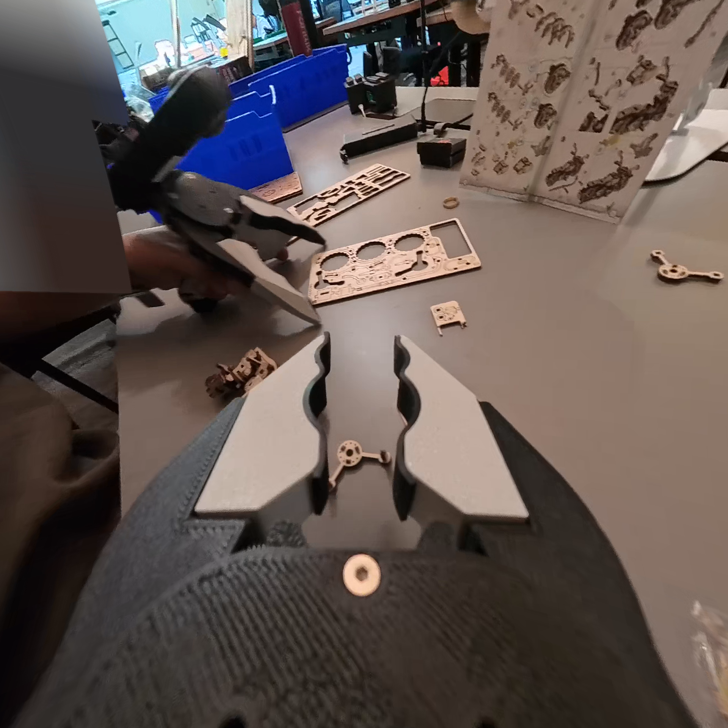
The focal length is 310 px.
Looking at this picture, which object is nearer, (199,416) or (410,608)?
(410,608)

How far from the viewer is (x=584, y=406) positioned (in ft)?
0.580

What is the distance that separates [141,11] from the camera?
3.654m

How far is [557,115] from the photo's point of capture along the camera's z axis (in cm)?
27.5

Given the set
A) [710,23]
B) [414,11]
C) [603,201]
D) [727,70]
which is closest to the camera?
[710,23]

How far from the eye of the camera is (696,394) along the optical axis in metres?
0.166

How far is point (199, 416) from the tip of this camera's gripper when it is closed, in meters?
0.170

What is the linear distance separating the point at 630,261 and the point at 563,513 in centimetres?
26.3

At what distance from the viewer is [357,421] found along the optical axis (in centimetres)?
20.6

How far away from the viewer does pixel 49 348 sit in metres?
0.352

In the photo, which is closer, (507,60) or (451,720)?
(451,720)

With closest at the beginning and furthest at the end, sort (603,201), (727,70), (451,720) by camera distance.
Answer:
1. (451,720)
2. (603,201)
3. (727,70)

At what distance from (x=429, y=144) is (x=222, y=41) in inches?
219.28

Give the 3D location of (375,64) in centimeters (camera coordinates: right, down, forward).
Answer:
(9.2, -246.9, 251.9)

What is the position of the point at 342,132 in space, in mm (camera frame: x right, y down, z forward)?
(-45, -491, 649)

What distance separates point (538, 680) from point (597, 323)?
22.8 cm

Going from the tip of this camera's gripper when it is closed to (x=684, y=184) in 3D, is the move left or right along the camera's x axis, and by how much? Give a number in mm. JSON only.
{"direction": "right", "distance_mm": 292}

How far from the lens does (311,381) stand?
0.101 metres

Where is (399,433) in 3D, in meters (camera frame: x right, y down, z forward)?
(0.023, 0.044, 0.193)

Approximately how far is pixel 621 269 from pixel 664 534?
0.190 meters

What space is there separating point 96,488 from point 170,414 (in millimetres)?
69

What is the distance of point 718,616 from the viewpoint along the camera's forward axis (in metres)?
0.116

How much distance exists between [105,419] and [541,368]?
5.619 feet

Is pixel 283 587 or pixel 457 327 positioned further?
pixel 457 327

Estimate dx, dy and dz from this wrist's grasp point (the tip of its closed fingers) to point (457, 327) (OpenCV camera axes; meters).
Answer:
(0.073, -0.014, 0.085)

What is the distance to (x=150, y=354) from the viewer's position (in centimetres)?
31.4

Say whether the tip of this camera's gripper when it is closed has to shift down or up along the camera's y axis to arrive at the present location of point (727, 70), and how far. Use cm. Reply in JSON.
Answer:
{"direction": "up", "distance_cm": 145.5}
